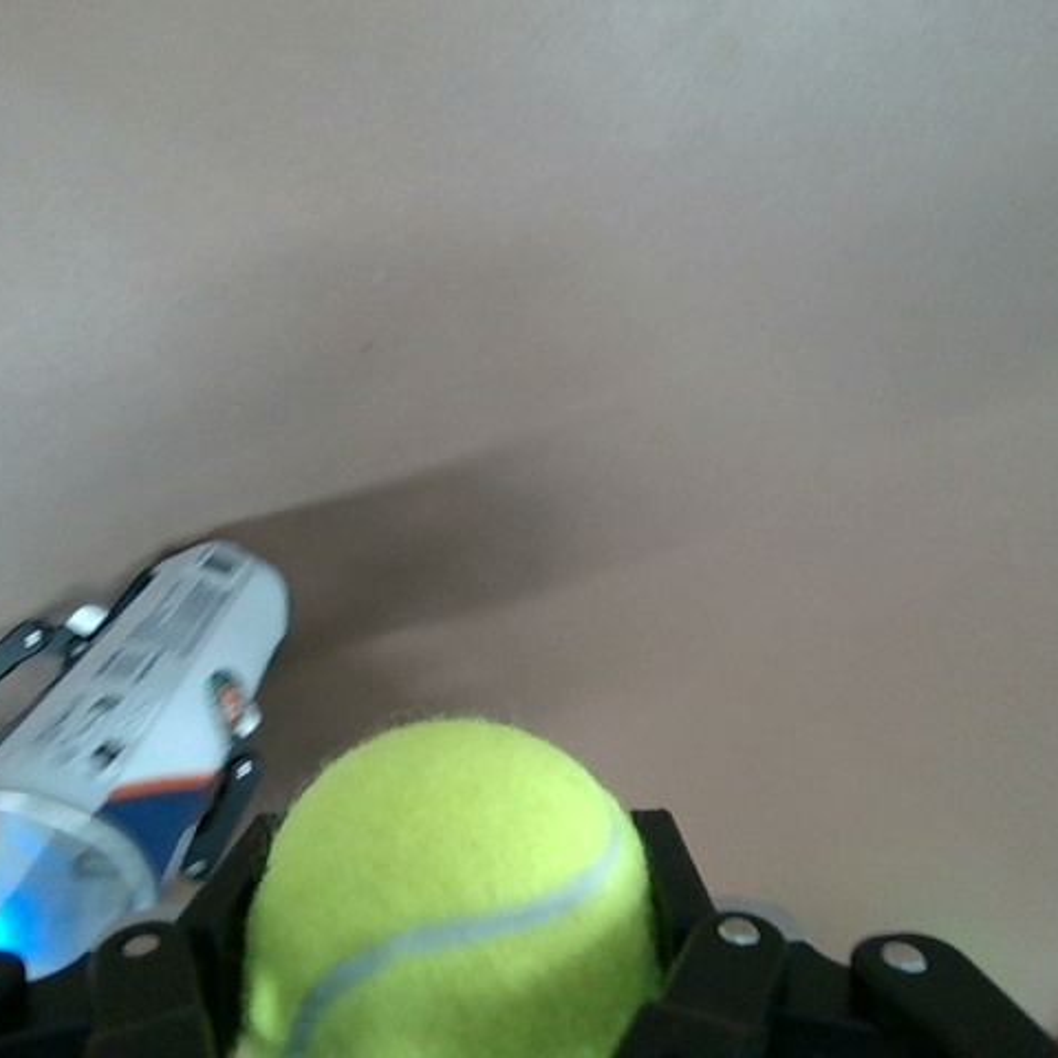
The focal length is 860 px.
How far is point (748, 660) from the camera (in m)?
0.444
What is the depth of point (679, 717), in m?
0.460
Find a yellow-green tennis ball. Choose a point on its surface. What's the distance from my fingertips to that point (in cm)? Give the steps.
Where the fingertips would meet: pixel (462, 843), depth ~ 16.4 cm
Yellow-green tennis ball: pixel (452, 902), depth ~ 10.9 cm
Forward = object depth - fingertip depth = 10.9 - 16.4 = -5.5 cm
Right of the fingertips ~ 0.2 cm
Down from the fingertips ~ -1.2 cm
Straight-line distance = sqrt(forward**2 + right**2 + down**2) = sqrt((-5.5)**2 + 0.2**2 + (-1.2)**2) = 5.6 cm
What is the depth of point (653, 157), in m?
0.348
